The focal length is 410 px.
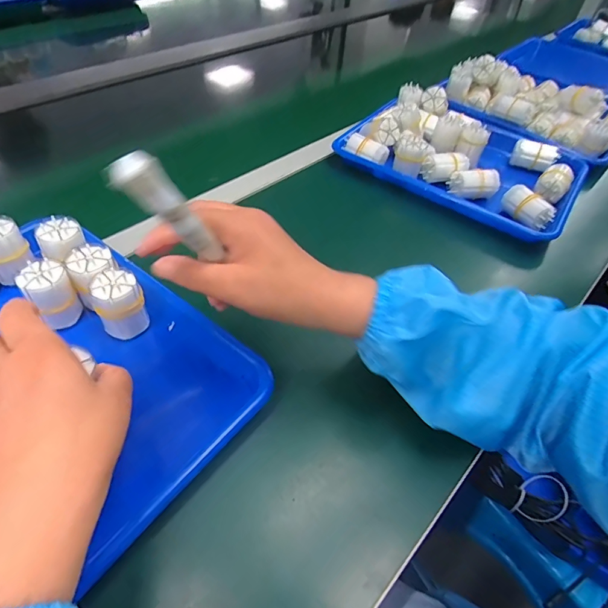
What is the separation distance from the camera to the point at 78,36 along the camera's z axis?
117.1 cm

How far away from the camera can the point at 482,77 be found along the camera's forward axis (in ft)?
2.467

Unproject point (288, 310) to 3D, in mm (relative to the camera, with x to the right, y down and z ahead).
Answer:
(-11, 4, 287)

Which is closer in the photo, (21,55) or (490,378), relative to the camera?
(490,378)

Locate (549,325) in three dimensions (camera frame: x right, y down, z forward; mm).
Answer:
(179, 16, 302)

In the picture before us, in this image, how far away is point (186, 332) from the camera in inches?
15.66

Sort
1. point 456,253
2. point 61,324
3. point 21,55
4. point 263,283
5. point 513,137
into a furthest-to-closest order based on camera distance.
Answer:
point 21,55 → point 513,137 → point 456,253 → point 61,324 → point 263,283

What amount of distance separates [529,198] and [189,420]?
0.499 metres

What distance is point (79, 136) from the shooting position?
6.729ft

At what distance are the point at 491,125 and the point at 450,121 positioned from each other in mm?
139

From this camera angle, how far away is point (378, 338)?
0.296m

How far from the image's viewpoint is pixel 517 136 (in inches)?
27.18

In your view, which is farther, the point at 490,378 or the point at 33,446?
the point at 490,378

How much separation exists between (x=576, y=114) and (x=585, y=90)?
0.206 ft

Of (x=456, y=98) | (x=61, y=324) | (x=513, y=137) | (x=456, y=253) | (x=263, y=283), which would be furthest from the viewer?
(x=456, y=98)

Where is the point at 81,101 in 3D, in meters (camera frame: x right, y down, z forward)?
(-1.082, -0.983, 2.004)

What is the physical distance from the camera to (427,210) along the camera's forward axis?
577 mm

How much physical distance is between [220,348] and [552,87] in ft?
2.769

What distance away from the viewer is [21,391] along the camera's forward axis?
21.5cm

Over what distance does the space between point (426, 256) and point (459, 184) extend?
11.0 centimetres

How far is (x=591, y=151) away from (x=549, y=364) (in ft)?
1.869

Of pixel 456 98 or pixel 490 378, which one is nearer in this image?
pixel 490 378

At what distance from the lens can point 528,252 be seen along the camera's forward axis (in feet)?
1.757
